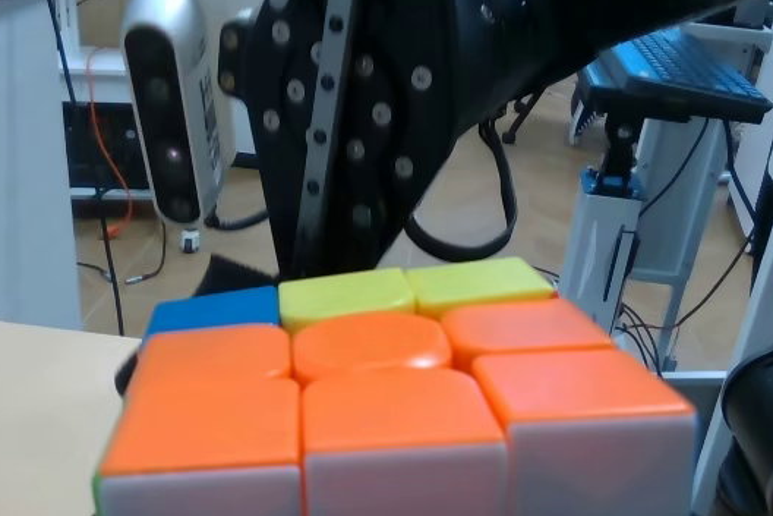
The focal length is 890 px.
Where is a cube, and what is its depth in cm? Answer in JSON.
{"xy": [406, 462], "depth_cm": 7.6}
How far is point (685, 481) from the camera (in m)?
0.079
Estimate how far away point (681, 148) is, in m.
1.142
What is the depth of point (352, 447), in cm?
7.6
